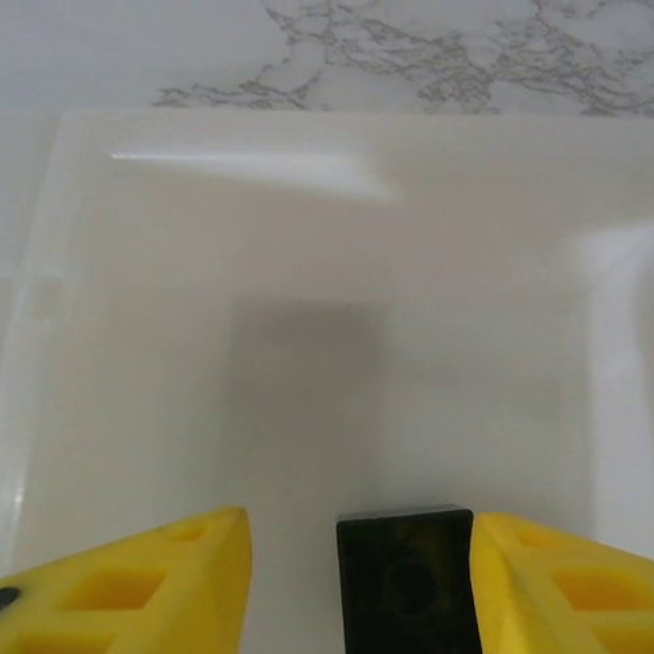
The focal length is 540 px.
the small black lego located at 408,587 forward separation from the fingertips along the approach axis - 14 mm
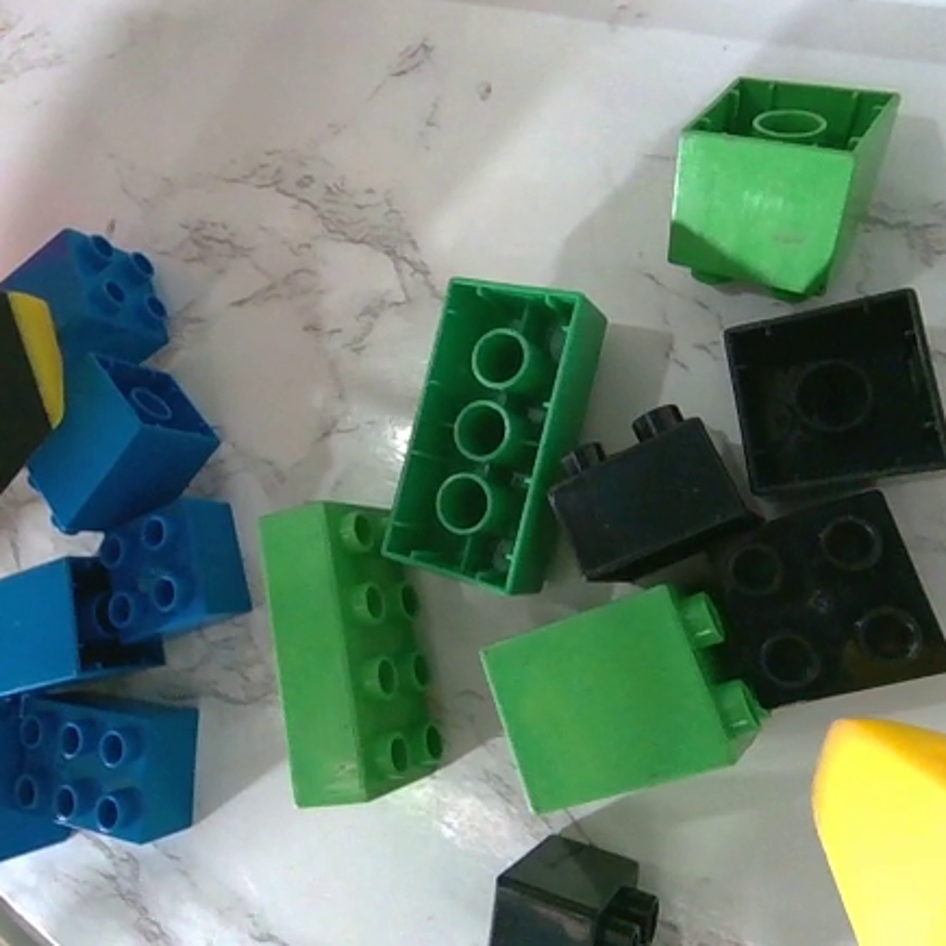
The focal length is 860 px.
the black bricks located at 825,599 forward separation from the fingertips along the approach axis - 52 mm
